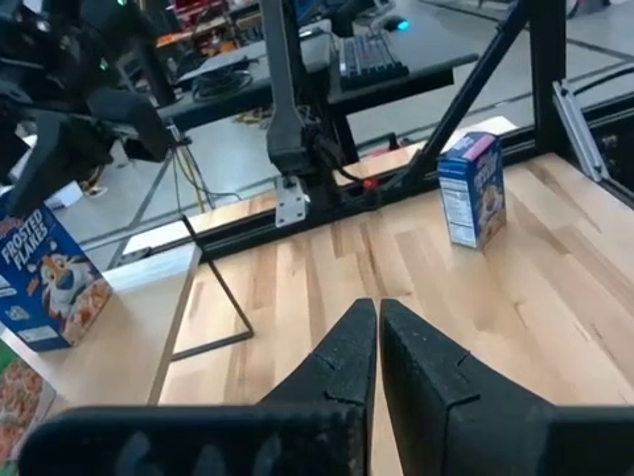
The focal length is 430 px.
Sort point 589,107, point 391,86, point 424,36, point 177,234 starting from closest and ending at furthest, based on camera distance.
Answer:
point 589,107 < point 177,234 < point 391,86 < point 424,36

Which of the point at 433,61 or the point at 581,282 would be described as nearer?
the point at 581,282

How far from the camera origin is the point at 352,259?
0.586 meters

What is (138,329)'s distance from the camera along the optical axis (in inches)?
14.15

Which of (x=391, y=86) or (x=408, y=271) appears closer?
(x=408, y=271)

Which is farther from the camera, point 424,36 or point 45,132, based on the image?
point 424,36

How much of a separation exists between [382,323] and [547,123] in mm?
640

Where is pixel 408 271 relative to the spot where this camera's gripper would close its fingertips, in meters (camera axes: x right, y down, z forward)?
(0.099, 0.022, 0.420)

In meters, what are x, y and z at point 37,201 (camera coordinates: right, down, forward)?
(-0.202, -0.026, 0.318)

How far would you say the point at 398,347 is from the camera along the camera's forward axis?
0.080 meters

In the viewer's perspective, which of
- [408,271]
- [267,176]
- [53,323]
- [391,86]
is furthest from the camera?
[267,176]

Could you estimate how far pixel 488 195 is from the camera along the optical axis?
49.5 cm

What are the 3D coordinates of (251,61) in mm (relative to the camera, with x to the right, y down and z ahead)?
(-173, -469, 1150)

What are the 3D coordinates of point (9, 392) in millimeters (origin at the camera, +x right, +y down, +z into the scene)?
(-203, 102, 290)

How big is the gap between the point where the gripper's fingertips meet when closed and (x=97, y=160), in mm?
308

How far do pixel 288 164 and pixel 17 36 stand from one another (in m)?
0.369

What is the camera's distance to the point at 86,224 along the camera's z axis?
3381 mm

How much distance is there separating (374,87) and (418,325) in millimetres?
965

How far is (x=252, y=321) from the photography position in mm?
549

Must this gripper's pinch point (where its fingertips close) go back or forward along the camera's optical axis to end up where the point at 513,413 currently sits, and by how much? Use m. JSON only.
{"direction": "back", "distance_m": 0.069}

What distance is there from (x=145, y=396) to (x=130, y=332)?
8.0cm

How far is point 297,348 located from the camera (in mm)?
487

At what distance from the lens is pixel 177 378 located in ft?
1.679

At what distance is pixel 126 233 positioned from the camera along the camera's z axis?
3.025m

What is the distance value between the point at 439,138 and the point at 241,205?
39.4cm

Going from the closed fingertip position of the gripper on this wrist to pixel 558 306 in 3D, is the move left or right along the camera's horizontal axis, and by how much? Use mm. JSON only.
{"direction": "right", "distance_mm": 226}

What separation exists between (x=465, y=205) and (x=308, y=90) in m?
0.285
